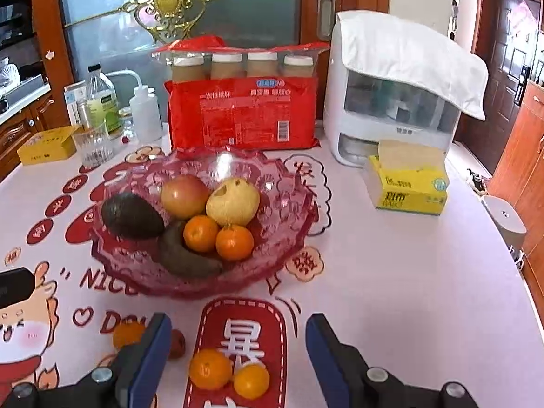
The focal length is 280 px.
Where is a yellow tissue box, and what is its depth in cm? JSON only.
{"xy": [407, 185], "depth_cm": 38.5}
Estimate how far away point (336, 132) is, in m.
0.46
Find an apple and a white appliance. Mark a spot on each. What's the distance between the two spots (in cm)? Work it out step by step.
Apple: at (185, 197), depth ≈ 36.0 cm
White appliance: at (391, 96), depth ≈ 38.6 cm
Gap across the image ≈ 38.1 cm
Depth gap = 38.6 − 36.0 = 2.6 cm
Straight-line distance = √(gap across the image² + depth gap²) = √(38.1² + 2.6²) = 38.2 cm
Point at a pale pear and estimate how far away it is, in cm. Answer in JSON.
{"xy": [233, 202], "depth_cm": 34.6}
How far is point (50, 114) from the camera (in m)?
1.39
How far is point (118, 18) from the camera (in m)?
0.49
